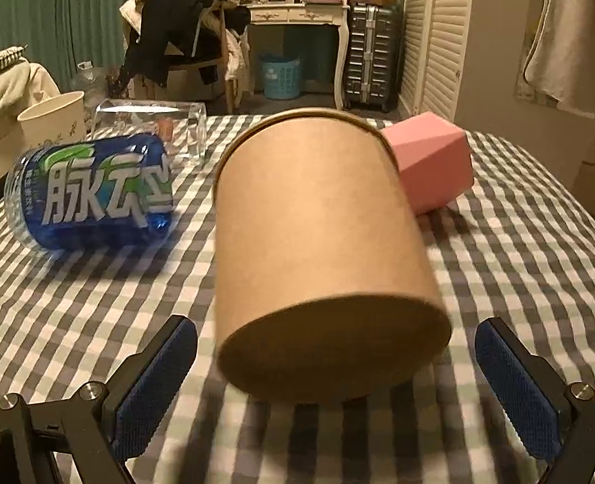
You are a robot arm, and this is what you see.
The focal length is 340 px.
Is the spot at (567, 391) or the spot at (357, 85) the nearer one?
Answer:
the spot at (567, 391)
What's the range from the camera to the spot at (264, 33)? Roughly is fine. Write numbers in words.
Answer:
two hundred sixteen centimetres
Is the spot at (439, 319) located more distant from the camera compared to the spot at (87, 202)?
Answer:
no
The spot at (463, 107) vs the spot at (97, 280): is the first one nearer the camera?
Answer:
no
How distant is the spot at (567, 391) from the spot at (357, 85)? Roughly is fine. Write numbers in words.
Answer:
two hundred twenty-three centimetres
